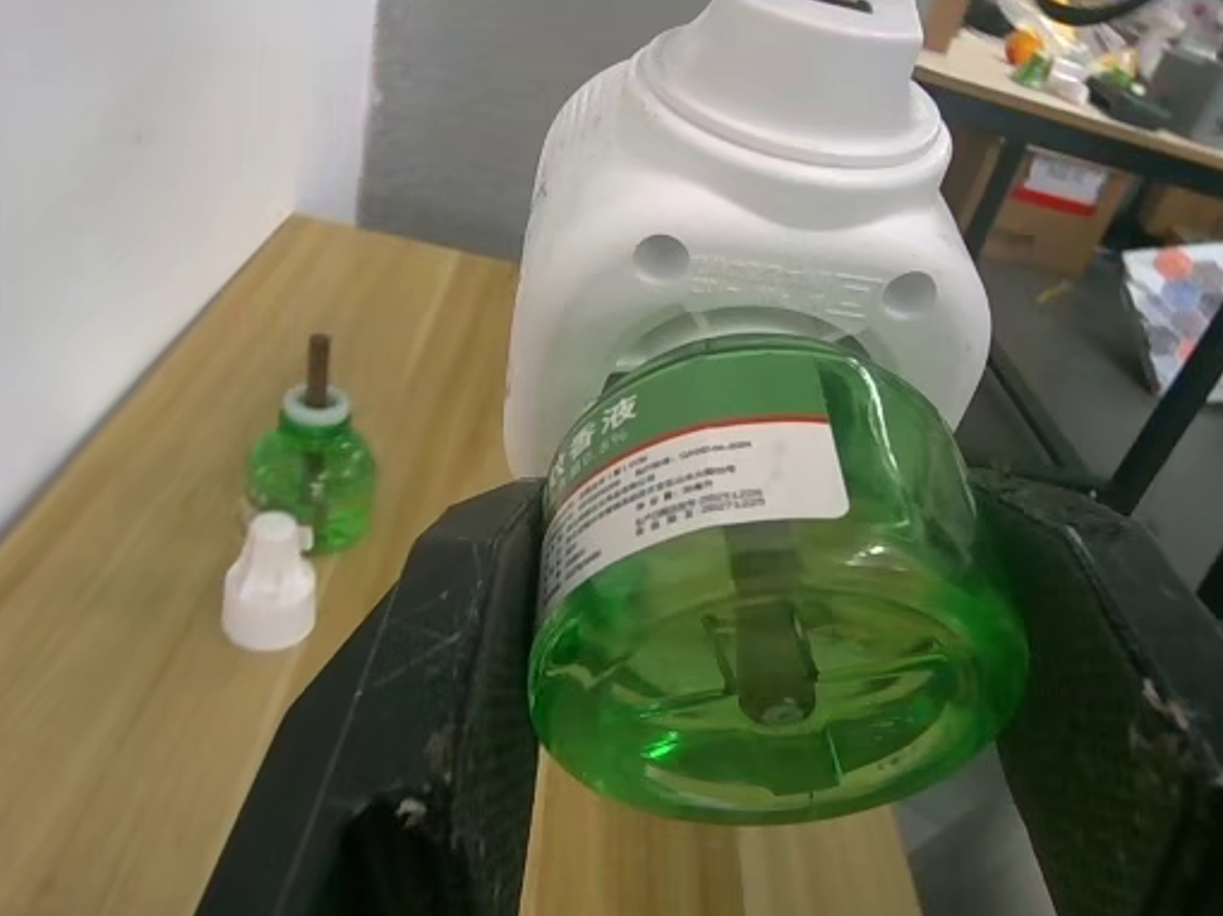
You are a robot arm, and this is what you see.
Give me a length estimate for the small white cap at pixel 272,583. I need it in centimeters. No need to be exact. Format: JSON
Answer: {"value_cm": 4}
